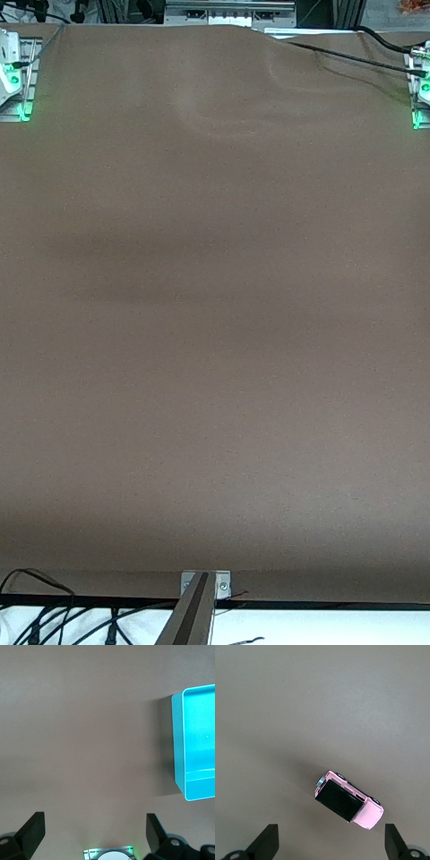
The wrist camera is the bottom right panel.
1. how far left-right is the jeep at pixel (x=349, y=800) relative to the hand
Should be 2.0 centimetres to the right.
2. distance from camera to the jeep at pixel (x=349, y=800)?
Estimated at 29.4 centimetres.
